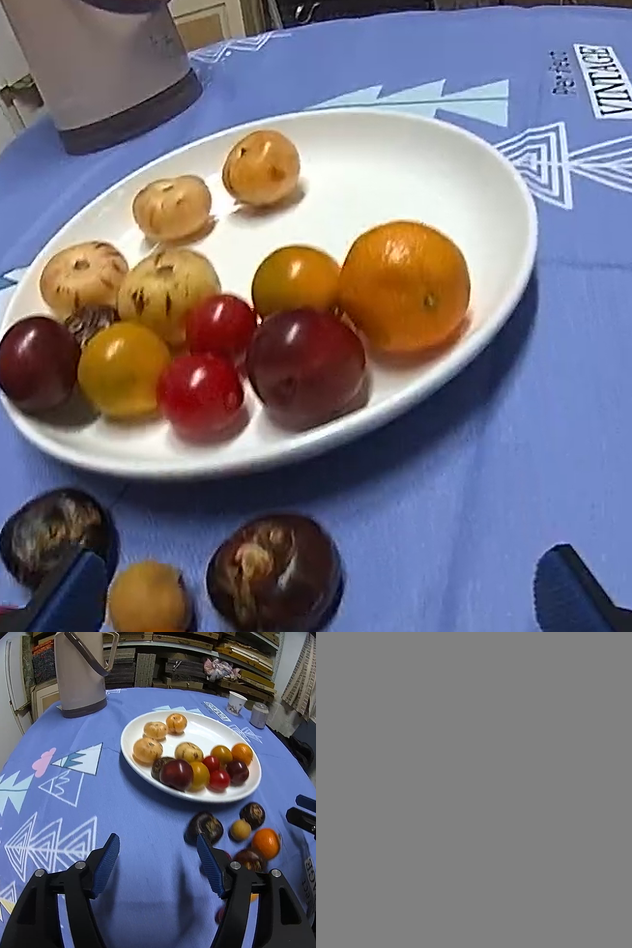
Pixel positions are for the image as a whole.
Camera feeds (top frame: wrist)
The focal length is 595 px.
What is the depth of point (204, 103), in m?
0.520
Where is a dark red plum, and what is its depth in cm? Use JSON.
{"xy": [35, 362], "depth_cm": 21.1}
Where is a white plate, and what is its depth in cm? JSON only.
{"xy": [425, 167], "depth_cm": 29.5}
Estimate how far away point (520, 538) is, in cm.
17.3
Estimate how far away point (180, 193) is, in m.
0.303
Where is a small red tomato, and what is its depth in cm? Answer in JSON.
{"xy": [203, 395], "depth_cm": 20.5}
